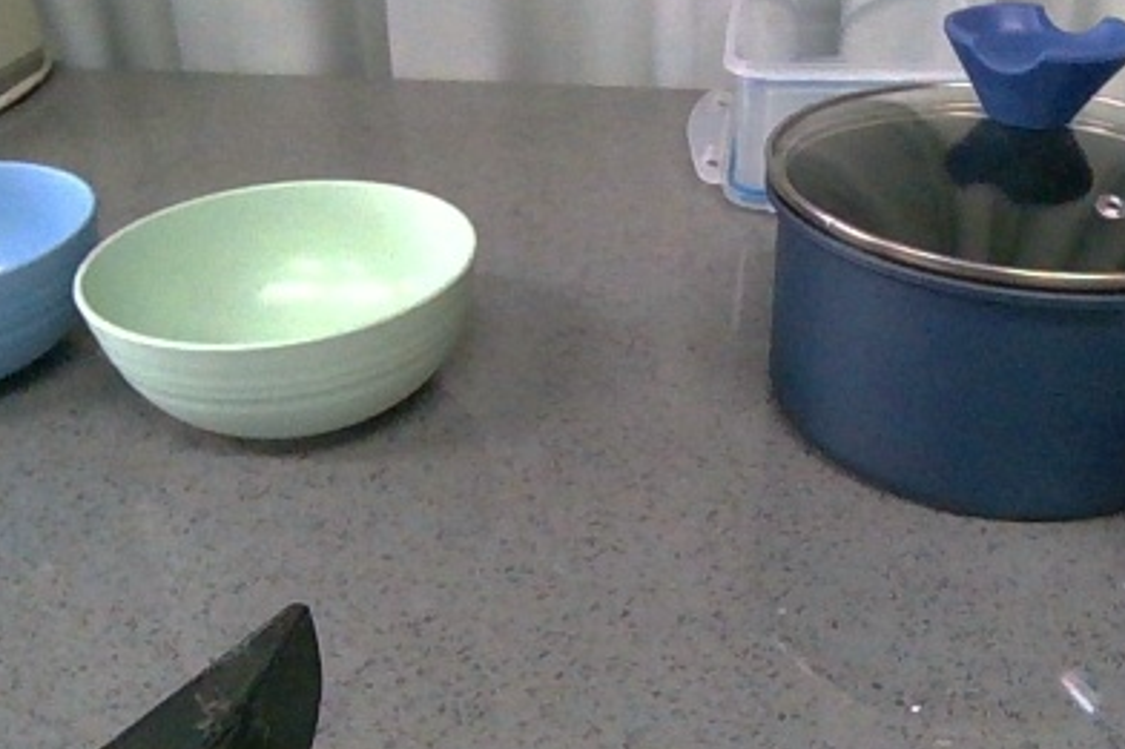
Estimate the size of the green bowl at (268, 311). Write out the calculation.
True span ≈ 12.6 cm
Edges: (81, 309), (466, 309)
Span in pixels = 466 - 81 = 385 px
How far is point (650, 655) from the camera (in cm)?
31.4
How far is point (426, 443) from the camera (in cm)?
40.2
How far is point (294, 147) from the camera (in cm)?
66.0
